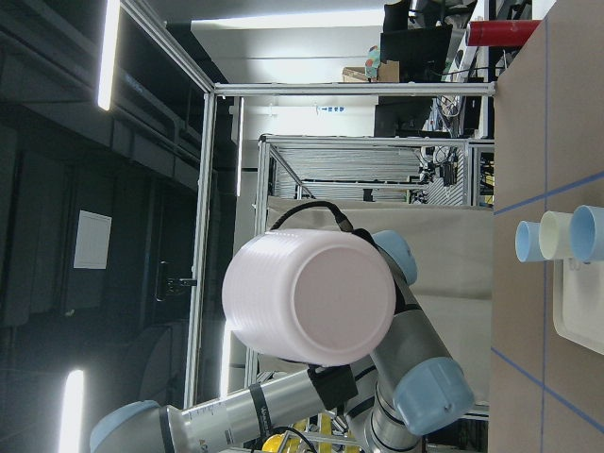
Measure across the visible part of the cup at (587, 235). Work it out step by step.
Physical size ≈ 7.3 cm
Endpoints: (587, 206), (587, 260)
Size in pixels = 260 − 206 = 54 px
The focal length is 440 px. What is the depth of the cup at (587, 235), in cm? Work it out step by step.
Distance = focal length × physical size / size in pixels = 440 × 7.3 / 54 = 59.5 cm
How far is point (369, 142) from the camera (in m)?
2.065
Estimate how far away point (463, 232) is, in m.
1.855
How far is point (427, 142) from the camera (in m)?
2.007
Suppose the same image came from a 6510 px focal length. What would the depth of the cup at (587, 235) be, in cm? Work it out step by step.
Distance = focal length × physical size / size in pixels = 6510 × 7.3 / 54 = 880.1 cm
